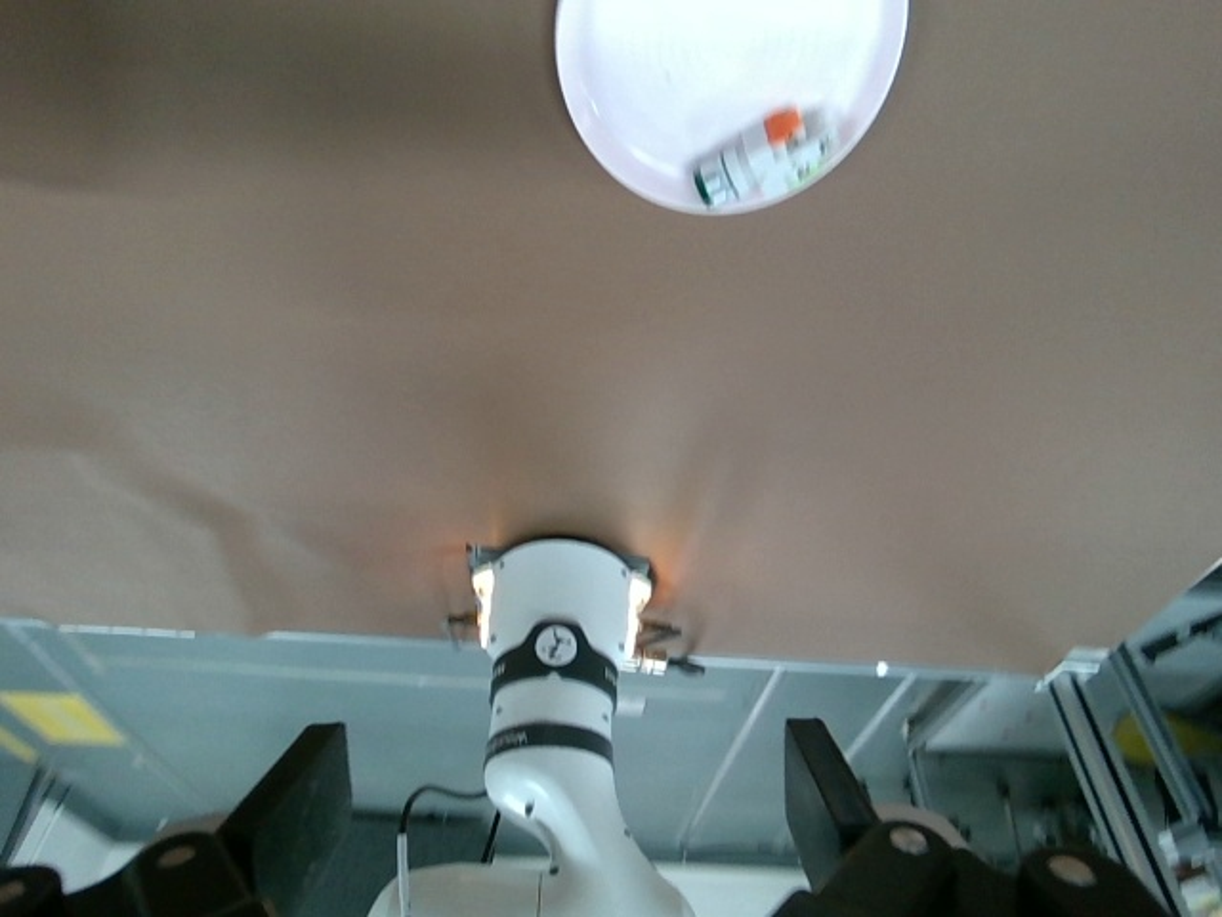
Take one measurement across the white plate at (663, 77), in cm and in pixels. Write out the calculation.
Actual size: about 17.6 cm
Opposite edges: (568, 106), (879, 106)
Apparent size = 879 - 568 = 311 px
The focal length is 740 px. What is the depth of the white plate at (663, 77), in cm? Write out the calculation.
Distance = focal length * actual size / apparent size = 740 * 17.6 / 311 = 41.9 cm
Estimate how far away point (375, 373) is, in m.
0.58
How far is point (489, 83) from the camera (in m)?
0.42
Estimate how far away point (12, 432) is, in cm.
63.9
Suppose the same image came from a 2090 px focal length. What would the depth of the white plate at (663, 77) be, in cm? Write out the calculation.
Distance = focal length * actual size / apparent size = 2090 * 17.6 / 311 = 118.3 cm
